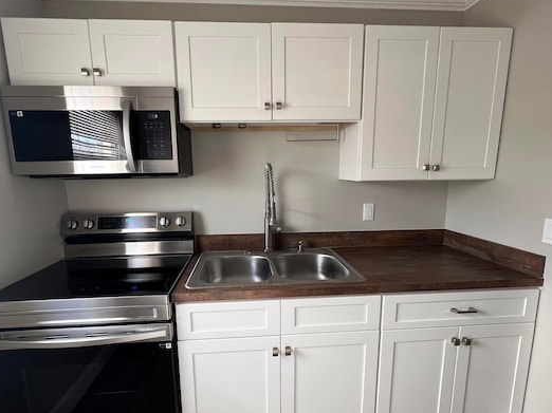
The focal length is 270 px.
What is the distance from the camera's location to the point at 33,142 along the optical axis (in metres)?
1.27

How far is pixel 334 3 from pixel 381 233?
59.4 inches

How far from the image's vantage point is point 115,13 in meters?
1.59

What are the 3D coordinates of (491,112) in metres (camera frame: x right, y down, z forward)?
(1.19, -0.52, 1.59)

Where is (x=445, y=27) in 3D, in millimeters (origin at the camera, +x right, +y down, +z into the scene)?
(889, -940, 1515)

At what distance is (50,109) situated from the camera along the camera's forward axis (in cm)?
127

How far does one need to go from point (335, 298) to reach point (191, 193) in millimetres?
1101

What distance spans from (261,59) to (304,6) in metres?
0.60

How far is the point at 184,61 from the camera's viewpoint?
137 cm

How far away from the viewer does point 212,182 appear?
180 cm

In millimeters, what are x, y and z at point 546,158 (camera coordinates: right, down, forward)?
(1278, -223, 1375)

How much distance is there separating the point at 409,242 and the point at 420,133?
2.64 feet

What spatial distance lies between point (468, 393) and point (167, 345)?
5.07 ft

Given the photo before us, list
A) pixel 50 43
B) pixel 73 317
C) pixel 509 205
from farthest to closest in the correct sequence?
pixel 509 205, pixel 50 43, pixel 73 317

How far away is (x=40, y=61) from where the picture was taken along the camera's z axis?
1.28 metres

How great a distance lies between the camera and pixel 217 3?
1.63 m

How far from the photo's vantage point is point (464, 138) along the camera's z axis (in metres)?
1.61

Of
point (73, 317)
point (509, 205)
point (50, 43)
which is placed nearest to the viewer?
point (73, 317)

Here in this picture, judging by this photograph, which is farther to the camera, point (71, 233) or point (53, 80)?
point (71, 233)

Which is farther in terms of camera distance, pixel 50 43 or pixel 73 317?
pixel 50 43

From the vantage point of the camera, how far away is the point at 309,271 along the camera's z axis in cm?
180

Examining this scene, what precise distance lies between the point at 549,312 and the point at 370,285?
890mm

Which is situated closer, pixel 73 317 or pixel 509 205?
pixel 73 317
